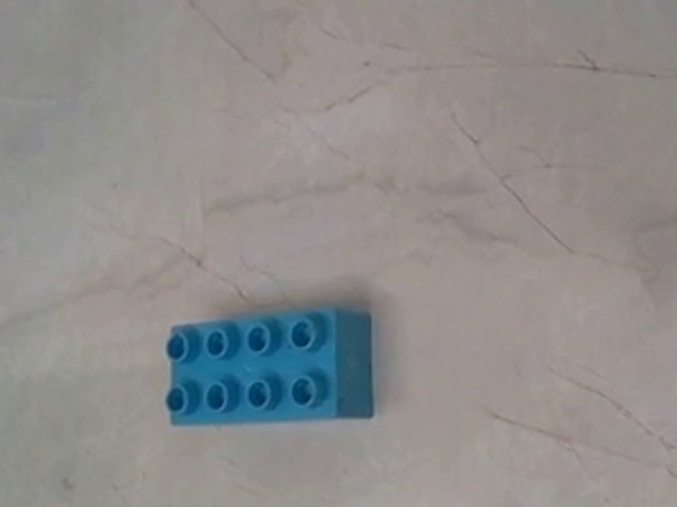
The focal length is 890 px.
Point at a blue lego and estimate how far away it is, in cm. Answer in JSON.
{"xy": [272, 367], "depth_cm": 26.1}
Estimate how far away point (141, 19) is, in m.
0.335
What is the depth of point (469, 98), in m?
0.261
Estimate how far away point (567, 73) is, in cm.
24.7
